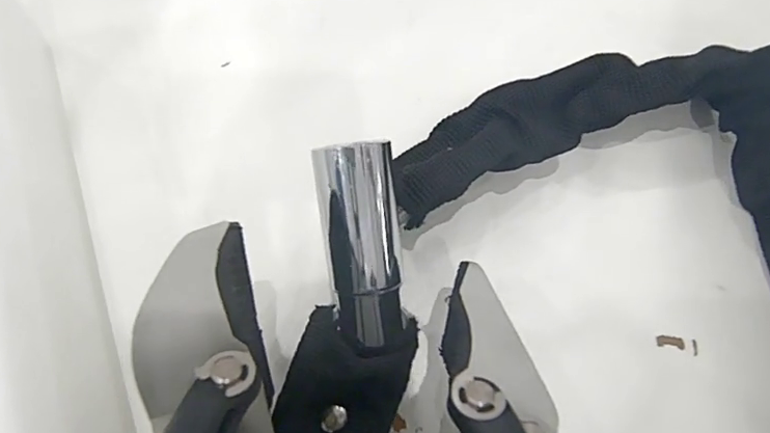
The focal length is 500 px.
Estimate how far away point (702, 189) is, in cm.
15.3
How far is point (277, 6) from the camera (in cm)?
18.1
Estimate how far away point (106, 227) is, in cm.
16.2
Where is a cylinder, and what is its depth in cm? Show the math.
Location: (357, 199)
Edges: (350, 144), (376, 352)
Size in pixels = √((376 − 350)² + (352 − 144)²) = 210 px
Real size ≈ 4.9 cm
Depth = focal length × real size / size in pixels = 500 × 4.9 / 210 = 11.7 cm
